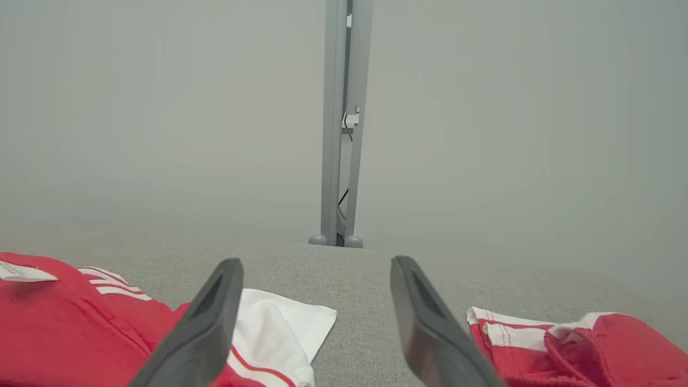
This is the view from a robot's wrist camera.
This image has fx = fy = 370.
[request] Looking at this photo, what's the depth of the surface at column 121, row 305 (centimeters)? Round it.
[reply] 24 cm, roughly.
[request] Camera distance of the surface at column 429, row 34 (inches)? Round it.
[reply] Somewhere near 25 in.
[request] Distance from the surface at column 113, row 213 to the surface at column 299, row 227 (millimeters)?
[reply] approx 407 mm
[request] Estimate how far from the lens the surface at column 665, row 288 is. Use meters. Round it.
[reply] Depth: 0.79 m.
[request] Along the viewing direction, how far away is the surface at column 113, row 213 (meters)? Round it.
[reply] 0.76 m, roughly.
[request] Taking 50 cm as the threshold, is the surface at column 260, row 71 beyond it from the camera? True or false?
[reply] true
